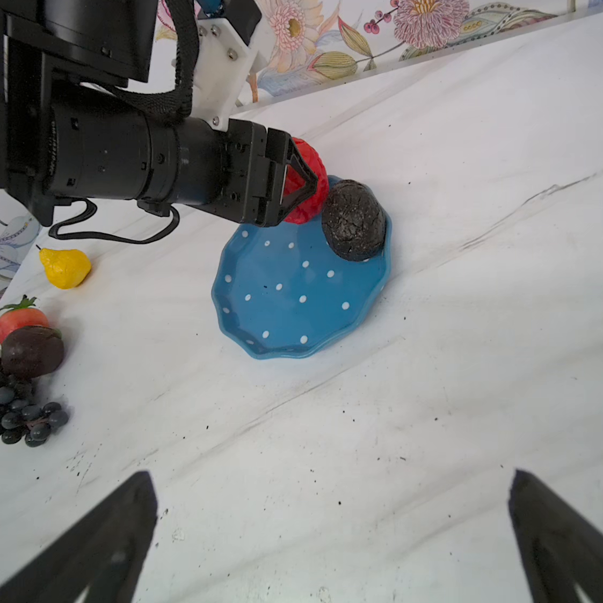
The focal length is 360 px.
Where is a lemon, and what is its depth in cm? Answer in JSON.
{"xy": [65, 268], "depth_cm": 49.6}
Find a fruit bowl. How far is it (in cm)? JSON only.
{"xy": [274, 319], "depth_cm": 35.6}
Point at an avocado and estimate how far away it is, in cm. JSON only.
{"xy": [355, 220], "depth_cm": 30.4}
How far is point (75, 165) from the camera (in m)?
0.18
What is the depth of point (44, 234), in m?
0.65
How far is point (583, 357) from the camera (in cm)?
25.1
